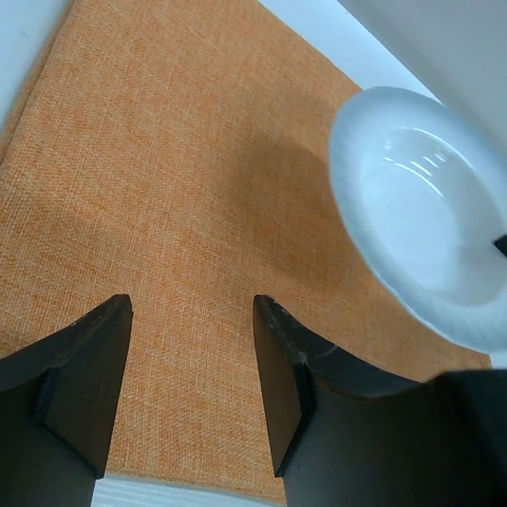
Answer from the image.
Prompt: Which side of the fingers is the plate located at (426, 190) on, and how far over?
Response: 6.1in to the right.

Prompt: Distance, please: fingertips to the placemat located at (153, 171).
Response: Around 5.0in.

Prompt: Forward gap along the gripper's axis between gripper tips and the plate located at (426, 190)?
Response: Around 5.3in.

